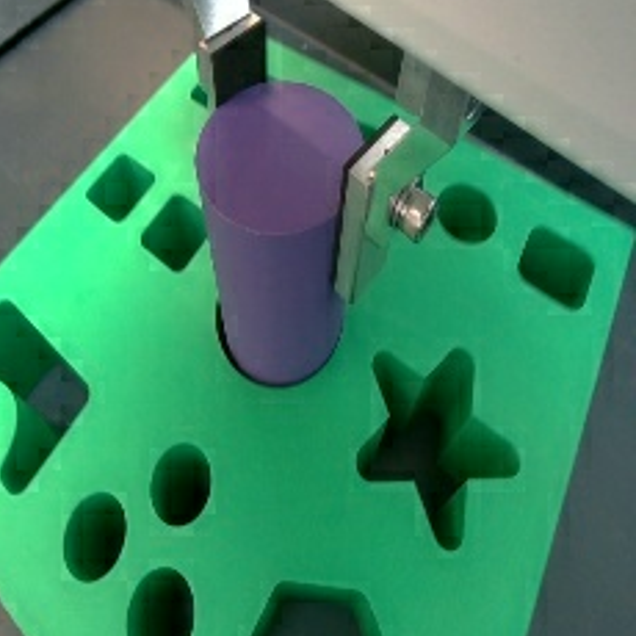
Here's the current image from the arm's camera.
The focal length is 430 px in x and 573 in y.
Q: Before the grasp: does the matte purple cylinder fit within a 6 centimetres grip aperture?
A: yes
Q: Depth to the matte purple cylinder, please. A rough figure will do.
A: around 12 centimetres
